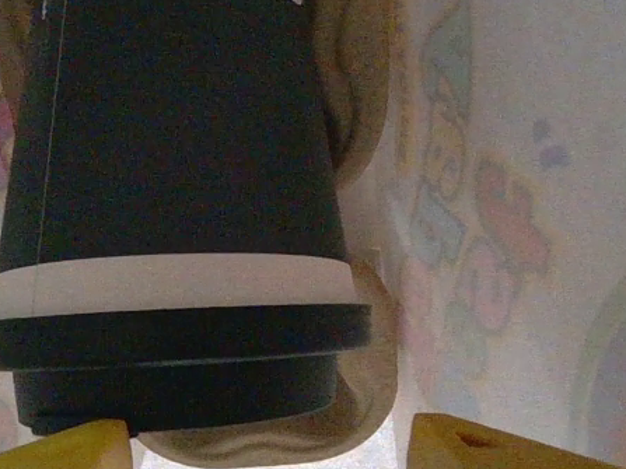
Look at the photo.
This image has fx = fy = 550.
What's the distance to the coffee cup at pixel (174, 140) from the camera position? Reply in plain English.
The depth is 9.5cm.
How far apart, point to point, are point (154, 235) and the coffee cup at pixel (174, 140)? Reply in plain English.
Estimated: 1.8cm.
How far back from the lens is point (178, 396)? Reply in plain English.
That's 9.0cm.
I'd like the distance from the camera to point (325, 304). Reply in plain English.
Close to 9.9cm.
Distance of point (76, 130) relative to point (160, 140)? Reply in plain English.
About 1.5cm, straight-line.
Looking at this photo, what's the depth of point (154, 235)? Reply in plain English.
Roughly 9.0cm.
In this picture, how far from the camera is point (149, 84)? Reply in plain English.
9.7cm, roughly.
